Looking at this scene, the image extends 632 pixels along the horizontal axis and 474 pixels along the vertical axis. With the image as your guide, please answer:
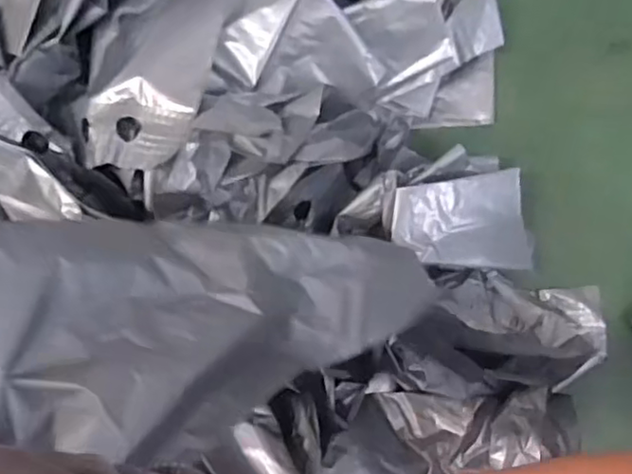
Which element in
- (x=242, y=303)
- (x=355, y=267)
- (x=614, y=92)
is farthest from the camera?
(x=614, y=92)

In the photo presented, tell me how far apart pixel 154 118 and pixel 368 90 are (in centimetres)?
18.3

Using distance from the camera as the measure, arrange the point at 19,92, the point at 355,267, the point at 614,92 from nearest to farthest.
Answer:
the point at 355,267 → the point at 19,92 → the point at 614,92

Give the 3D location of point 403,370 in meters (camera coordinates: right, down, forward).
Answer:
(0.074, 0.113, 0.530)

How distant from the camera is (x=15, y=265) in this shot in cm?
27.1

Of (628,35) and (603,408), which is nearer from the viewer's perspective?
(603,408)

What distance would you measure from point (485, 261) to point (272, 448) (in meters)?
0.246

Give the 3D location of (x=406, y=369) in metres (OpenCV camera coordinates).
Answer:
(0.077, 0.112, 0.529)

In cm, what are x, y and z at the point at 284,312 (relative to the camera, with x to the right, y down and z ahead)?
(-1.7, 4.7, 39.5)

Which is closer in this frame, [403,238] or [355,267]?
[355,267]

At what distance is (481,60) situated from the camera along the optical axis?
0.624 m

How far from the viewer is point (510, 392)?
0.524 metres

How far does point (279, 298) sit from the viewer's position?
0.388m

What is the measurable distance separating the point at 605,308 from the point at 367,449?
26.6 centimetres

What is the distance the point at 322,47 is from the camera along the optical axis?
561 mm

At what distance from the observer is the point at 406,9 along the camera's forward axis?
0.545 metres

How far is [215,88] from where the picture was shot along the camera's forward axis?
1.749ft

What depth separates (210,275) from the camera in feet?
1.195

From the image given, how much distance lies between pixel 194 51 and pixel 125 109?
0.065 meters

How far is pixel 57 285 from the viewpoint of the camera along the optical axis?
0.290 meters

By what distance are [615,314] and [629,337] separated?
0.026 meters

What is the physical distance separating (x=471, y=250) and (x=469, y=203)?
0.136 feet
